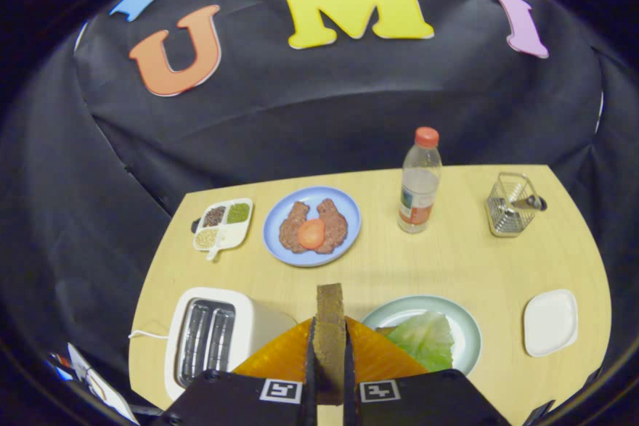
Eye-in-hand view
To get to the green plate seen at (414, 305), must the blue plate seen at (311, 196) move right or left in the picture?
right
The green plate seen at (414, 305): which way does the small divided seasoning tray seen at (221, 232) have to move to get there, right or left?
right
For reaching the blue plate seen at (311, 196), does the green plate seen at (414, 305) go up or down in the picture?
up
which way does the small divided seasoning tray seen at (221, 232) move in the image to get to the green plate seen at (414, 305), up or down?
down
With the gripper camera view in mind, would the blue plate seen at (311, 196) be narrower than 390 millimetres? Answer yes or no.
yes
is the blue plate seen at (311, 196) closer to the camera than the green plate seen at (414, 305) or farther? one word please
farther
